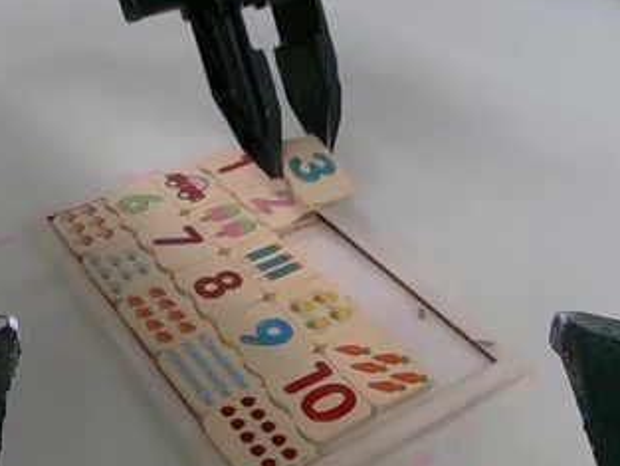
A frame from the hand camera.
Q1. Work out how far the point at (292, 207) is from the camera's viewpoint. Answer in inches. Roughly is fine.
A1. about 15 in

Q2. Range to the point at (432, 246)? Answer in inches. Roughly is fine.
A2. about 14 in

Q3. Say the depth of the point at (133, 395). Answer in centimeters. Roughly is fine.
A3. about 28 cm

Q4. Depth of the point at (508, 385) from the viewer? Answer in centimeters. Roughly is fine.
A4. about 30 cm

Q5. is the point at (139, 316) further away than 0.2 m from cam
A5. yes

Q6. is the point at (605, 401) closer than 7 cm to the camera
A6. no

